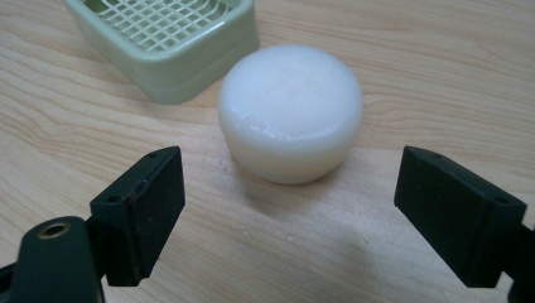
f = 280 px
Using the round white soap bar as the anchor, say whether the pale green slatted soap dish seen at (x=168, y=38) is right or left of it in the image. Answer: left
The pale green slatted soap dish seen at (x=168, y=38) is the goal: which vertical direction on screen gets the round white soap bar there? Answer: up
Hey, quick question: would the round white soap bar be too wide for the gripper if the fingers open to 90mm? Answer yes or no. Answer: No.
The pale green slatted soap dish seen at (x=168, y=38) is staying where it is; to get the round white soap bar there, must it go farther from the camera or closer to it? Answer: farther
